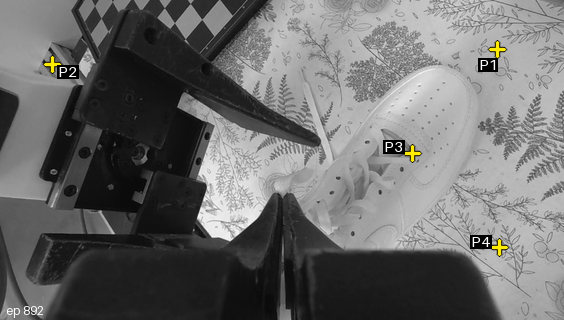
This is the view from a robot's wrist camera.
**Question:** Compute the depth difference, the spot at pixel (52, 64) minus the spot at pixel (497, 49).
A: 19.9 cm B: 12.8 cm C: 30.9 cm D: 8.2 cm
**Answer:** C

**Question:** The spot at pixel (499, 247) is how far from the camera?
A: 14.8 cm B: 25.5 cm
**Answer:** B

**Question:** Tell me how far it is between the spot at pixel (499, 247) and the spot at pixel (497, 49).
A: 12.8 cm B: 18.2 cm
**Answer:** B

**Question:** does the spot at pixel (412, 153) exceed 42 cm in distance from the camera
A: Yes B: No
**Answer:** B

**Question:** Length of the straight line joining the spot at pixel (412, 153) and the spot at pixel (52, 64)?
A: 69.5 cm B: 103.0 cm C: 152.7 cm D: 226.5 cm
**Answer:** A

